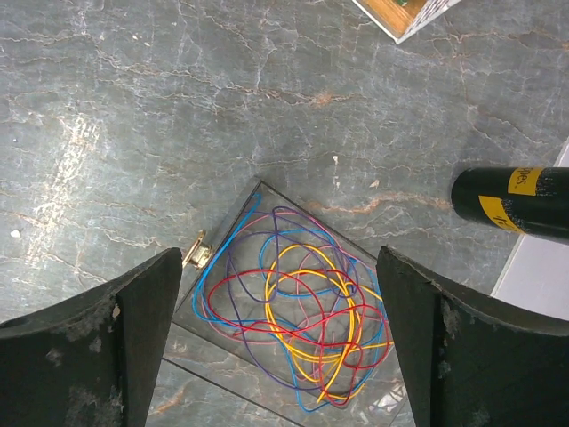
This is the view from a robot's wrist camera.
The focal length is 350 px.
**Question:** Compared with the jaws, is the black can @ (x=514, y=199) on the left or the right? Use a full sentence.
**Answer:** To grasp the black can @ (x=514, y=199), the jaws have to slide right.

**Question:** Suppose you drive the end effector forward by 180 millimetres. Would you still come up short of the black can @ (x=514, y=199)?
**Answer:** no

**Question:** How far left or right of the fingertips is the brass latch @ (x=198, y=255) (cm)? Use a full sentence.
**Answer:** I need to move sideways to line up with the brass latch @ (x=198, y=255), and the move is 6.6 centimetres to the left.

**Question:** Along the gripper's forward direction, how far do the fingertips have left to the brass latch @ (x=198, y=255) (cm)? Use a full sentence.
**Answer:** The remaining forward travel before the fingers are even with the brass latch @ (x=198, y=255) is 7.5 centimetres.

